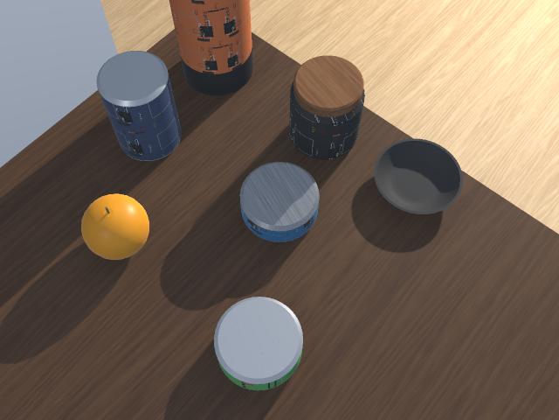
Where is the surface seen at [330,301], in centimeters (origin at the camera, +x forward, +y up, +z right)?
(65.5, -9.4, 5.3)

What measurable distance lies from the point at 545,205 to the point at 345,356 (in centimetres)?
118.2

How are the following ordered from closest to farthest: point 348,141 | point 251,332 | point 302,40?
point 251,332, point 348,141, point 302,40

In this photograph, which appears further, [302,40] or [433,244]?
[302,40]

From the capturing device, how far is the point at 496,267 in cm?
67.3

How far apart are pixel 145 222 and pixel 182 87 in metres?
0.215

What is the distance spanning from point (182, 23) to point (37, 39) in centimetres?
48.1

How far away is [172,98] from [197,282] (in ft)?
0.654

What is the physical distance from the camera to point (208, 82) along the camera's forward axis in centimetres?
76.0

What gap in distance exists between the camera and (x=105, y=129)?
2.482 feet

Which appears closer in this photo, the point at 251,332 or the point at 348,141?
the point at 251,332

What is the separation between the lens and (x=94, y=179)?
0.724 metres

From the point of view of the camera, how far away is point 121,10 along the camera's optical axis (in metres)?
1.944

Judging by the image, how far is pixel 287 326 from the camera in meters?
0.606

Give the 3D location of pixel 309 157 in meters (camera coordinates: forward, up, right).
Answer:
(0.731, 0.061, 0.035)

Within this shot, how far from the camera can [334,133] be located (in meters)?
0.684

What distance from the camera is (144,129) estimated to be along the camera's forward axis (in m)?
0.679
